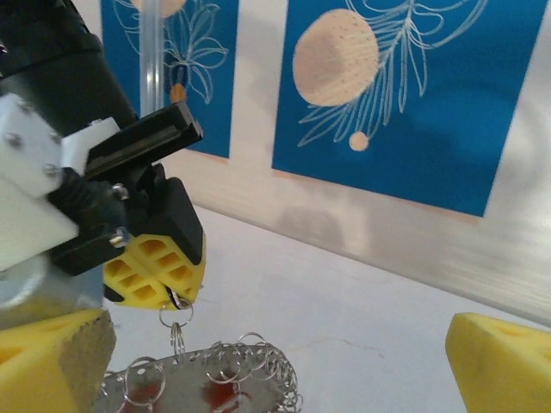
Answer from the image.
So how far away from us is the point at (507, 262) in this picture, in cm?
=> 53.3 cm.
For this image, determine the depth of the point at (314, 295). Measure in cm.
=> 50.9 cm.
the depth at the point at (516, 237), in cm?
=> 52.1 cm.
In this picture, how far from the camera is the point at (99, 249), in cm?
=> 8.9 cm.
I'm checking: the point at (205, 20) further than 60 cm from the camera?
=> Yes.
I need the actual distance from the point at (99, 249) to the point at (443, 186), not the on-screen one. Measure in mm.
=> 583 mm.
